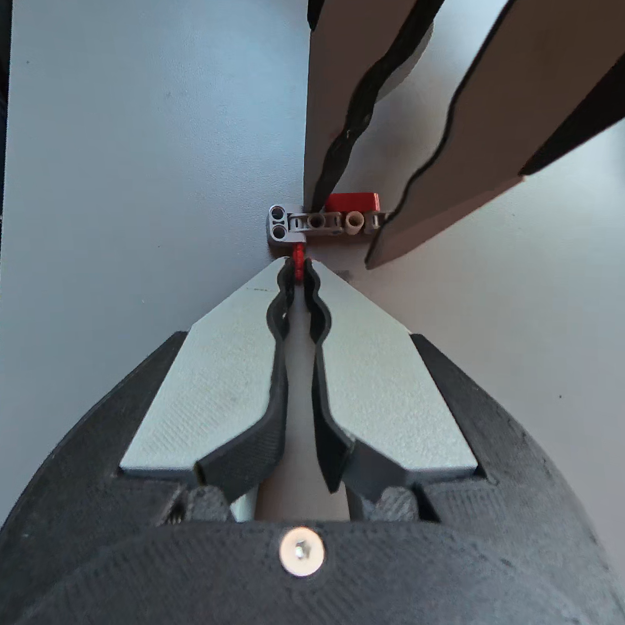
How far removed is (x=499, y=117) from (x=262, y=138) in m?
0.100

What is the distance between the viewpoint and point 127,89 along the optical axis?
15.3 centimetres

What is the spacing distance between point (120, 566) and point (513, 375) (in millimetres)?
156

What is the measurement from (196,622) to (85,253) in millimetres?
141

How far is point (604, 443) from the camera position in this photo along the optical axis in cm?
16.0

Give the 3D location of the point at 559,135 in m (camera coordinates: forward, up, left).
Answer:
(0.087, 0.042, -0.058)

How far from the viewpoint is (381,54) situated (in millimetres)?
98

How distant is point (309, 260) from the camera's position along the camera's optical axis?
5.25 inches

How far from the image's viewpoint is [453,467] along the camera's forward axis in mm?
67

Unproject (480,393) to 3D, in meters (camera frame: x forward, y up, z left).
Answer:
(0.081, -0.017, -0.036)

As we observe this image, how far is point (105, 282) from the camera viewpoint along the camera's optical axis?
14.4cm

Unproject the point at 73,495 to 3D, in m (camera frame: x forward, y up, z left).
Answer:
(0.060, -0.030, 0.039)

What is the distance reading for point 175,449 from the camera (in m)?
0.067

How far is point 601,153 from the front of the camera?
176mm

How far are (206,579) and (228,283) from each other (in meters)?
0.114

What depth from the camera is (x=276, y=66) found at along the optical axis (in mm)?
163
